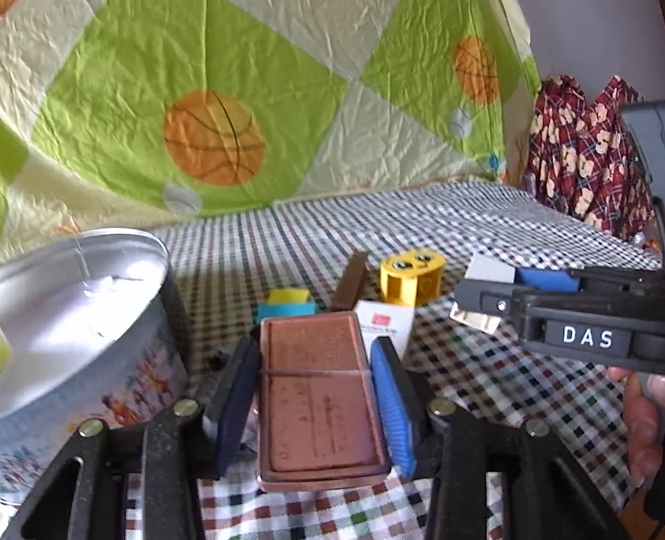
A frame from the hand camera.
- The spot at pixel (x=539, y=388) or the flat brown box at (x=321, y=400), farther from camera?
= spot at pixel (x=539, y=388)
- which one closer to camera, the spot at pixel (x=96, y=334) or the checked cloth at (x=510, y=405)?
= checked cloth at (x=510, y=405)
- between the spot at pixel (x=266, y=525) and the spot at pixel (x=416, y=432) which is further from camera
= spot at pixel (x=266, y=525)
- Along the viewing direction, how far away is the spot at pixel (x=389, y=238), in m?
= 0.39
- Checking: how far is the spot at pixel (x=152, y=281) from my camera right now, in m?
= 0.28
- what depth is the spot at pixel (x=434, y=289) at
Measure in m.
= 0.27
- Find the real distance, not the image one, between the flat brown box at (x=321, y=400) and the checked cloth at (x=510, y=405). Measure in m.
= 0.13
